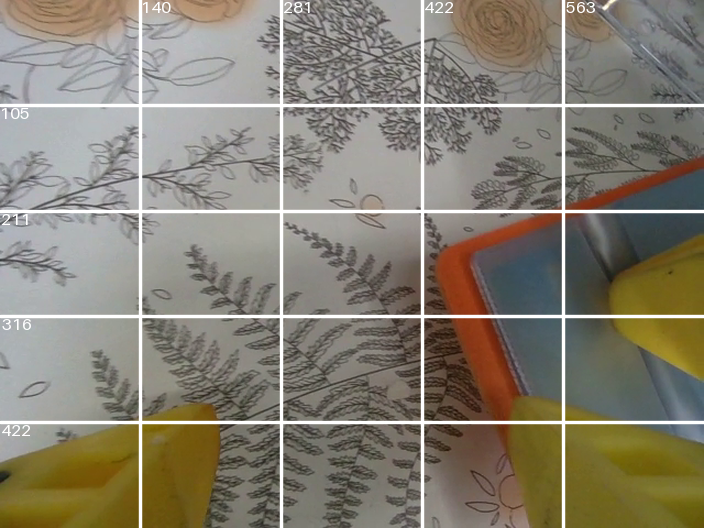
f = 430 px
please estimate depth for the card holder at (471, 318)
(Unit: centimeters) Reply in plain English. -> Looks like 11.4 cm.
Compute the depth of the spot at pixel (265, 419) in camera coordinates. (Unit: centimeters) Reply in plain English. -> It's about 12.1 cm away.
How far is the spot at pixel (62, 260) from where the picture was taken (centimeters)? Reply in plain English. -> 11.7 cm.
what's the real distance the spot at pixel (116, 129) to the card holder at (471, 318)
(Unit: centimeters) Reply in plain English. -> 11.6 cm or so.
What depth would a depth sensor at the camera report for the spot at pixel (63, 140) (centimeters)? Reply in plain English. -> Its depth is about 12.2 cm.
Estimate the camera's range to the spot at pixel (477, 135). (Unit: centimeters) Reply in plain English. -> It's 15.0 cm away.
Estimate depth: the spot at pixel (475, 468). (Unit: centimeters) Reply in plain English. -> Approximately 13.1 cm.
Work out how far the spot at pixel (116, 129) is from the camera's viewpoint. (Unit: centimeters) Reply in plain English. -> Close to 12.5 cm.
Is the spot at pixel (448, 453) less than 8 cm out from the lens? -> No
